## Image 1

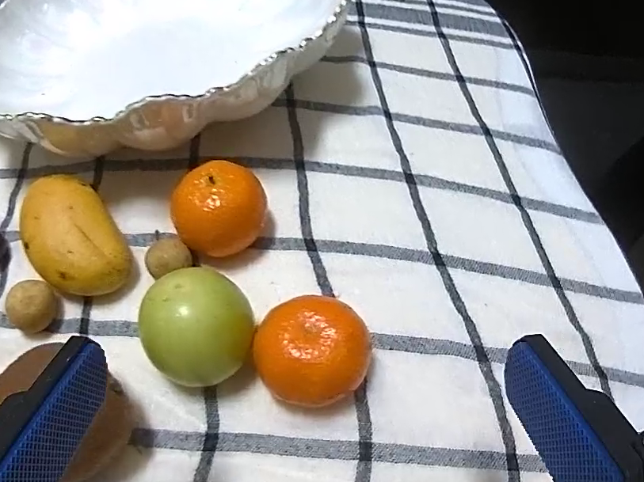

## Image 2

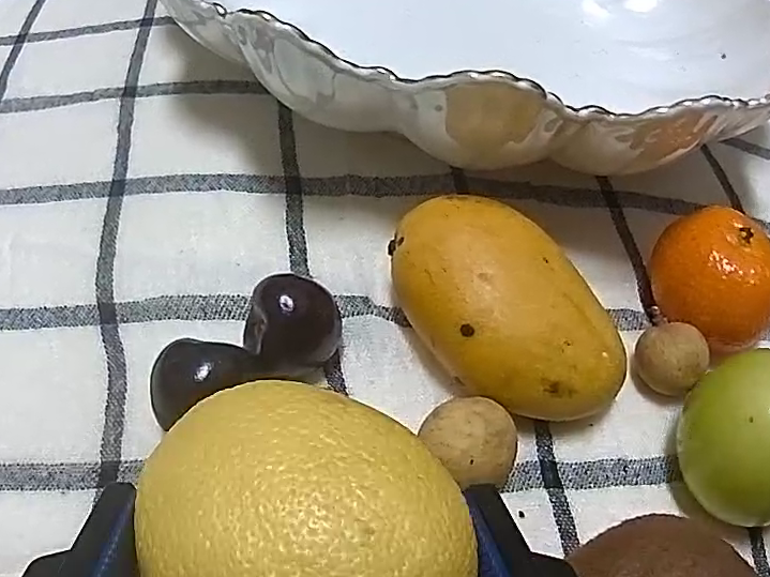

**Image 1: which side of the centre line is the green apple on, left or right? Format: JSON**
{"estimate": "left"}

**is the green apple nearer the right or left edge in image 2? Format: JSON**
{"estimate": "right"}

